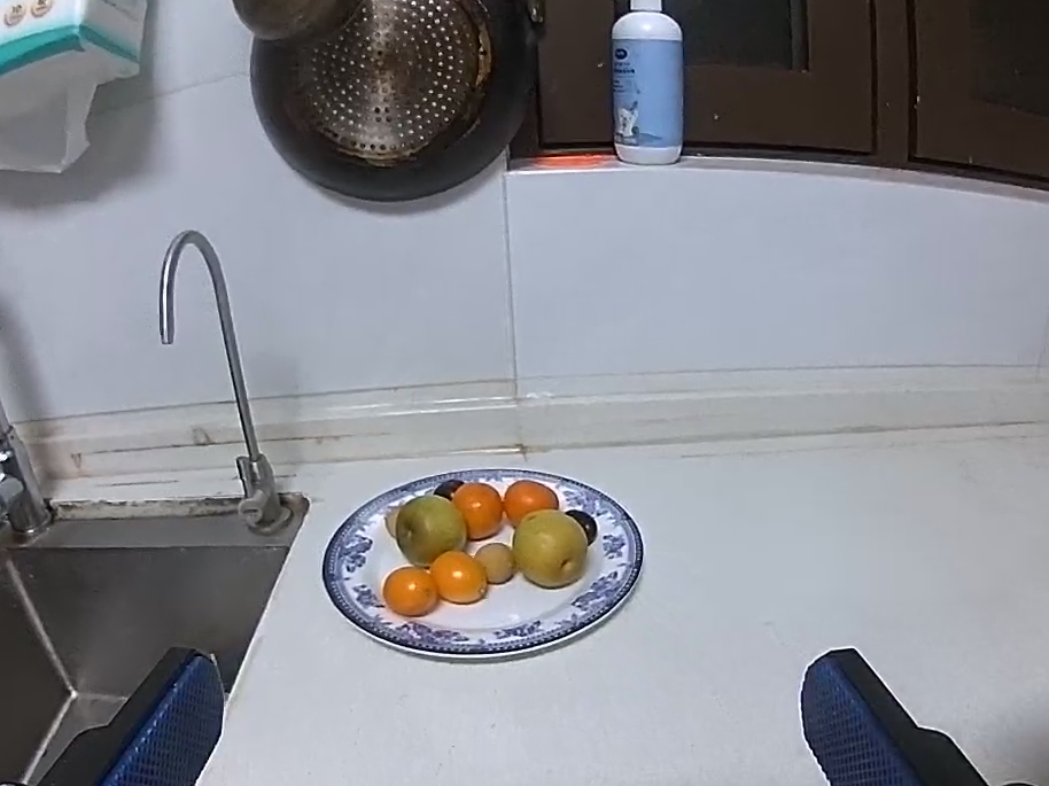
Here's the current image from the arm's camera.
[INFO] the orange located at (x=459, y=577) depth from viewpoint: 44 centimetres
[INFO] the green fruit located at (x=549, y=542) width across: 5 centimetres
